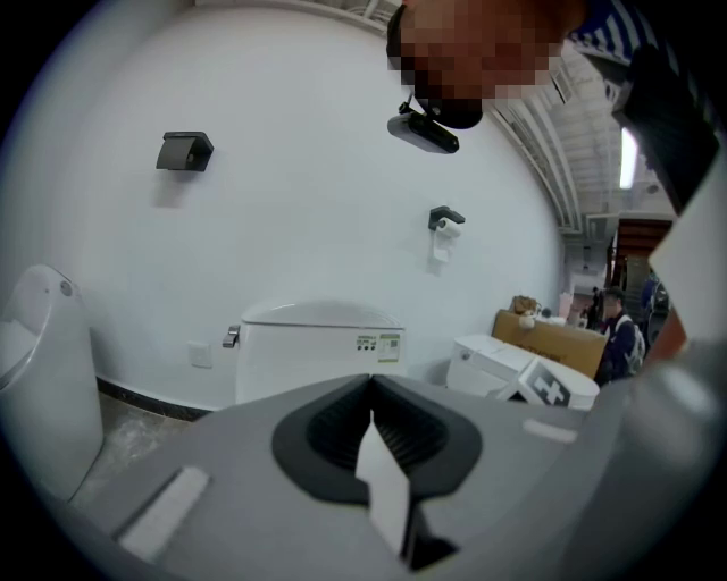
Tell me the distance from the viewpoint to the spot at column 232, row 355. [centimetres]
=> 50.9 centimetres
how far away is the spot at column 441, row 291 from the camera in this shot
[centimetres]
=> 87.1 centimetres
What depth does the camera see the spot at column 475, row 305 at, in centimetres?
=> 102.8 centimetres
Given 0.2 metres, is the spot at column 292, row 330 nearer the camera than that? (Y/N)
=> N
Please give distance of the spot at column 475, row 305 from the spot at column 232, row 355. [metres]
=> 1.334 metres
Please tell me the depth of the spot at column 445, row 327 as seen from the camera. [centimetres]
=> 92.5 centimetres
